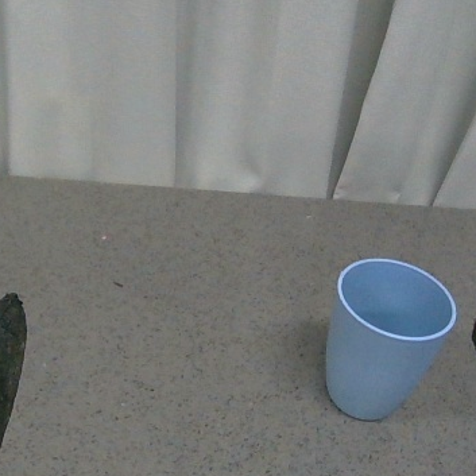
Looking at the gripper, is the blue cup at (393, 318) off to its left or its right?
Right, that's it.

Ignoring left-right and up-down, how far ahead of the fingers along the gripper's axis is the blue cup at (393, 318), in centimetres? Round it.
Still 24 cm.

